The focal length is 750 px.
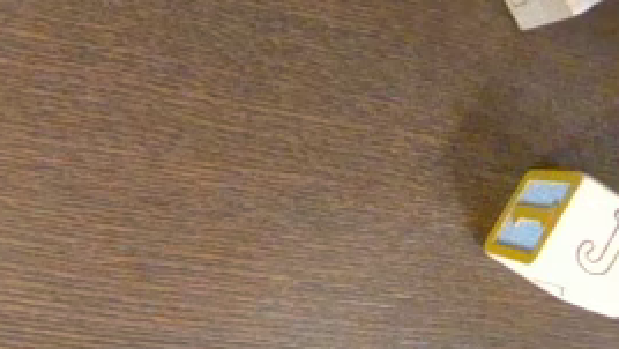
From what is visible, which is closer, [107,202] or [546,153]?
[107,202]

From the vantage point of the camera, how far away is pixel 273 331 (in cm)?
23.2

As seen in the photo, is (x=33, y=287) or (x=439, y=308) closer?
(x=33, y=287)

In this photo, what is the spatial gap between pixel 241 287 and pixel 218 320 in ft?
0.04

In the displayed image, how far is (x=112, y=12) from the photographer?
217 millimetres

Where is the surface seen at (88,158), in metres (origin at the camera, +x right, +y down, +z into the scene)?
(-0.066, -0.005, 0.217)

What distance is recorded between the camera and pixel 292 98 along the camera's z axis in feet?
0.76

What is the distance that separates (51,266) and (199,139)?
0.06 m

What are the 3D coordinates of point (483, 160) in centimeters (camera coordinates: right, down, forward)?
(5.3, -0.4, 24.6)

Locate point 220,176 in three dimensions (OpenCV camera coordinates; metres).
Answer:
(-0.028, 0.001, 0.226)

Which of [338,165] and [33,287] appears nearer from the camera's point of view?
[33,287]

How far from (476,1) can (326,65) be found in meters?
0.05

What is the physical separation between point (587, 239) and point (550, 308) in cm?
4.1

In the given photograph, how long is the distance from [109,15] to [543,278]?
144 millimetres

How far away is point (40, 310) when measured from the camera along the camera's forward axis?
0.704 ft

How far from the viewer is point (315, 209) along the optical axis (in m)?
0.23

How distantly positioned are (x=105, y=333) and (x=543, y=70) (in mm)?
158

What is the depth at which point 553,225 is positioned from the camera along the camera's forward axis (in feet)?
0.72

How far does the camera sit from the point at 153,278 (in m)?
0.22

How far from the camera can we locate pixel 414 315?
0.24 m

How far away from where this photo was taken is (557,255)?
219mm
